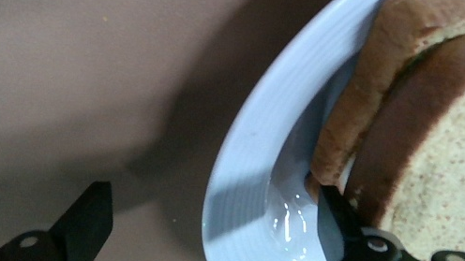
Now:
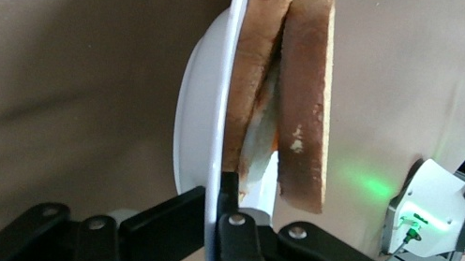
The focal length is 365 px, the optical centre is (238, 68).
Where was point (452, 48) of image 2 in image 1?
out of view
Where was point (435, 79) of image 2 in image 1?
out of view
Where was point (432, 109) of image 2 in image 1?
out of view
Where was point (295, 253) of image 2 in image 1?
on the gripper
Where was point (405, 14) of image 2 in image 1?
out of view
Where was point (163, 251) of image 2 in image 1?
on the gripper
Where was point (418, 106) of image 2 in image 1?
out of view
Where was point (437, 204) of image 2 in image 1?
out of view
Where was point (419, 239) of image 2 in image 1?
out of view
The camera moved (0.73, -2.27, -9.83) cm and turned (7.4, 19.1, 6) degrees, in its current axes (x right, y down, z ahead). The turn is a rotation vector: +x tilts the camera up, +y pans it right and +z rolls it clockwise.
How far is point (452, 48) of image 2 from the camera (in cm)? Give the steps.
In image 1: out of view, so can't triangulate
Depth ≈ 64.8 cm
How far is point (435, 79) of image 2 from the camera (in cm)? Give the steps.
In image 1: out of view, so can't triangulate
Depth ≈ 63.6 cm
